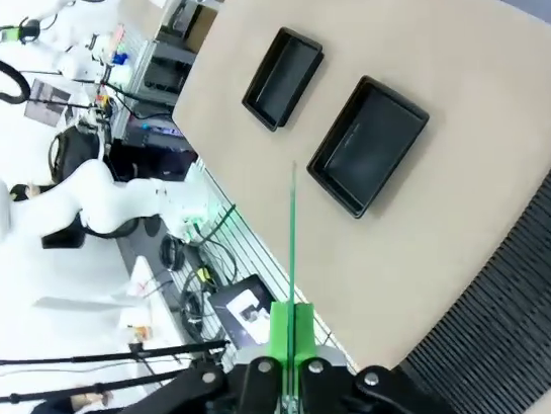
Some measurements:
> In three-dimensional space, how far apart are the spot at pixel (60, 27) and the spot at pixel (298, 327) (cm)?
297.0 cm.
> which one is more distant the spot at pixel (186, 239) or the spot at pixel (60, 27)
The spot at pixel (60, 27).
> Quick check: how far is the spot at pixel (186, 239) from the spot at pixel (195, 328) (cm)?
30.7 cm.
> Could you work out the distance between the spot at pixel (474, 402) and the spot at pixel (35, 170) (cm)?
355.5 cm.
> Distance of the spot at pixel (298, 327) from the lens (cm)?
12.7 cm.
